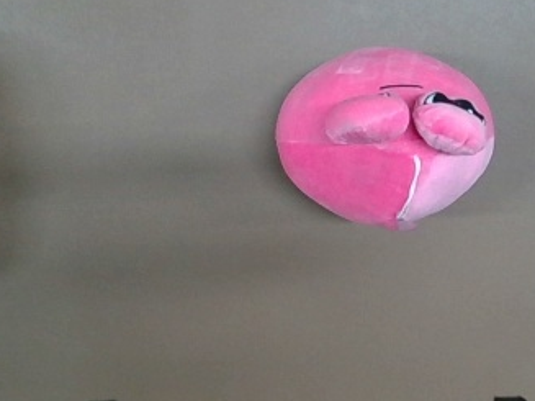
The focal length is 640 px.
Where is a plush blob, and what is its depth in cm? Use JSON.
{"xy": [383, 130], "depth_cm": 43.9}
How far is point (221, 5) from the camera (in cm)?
60.6
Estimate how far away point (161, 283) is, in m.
0.658
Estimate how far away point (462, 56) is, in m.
0.615
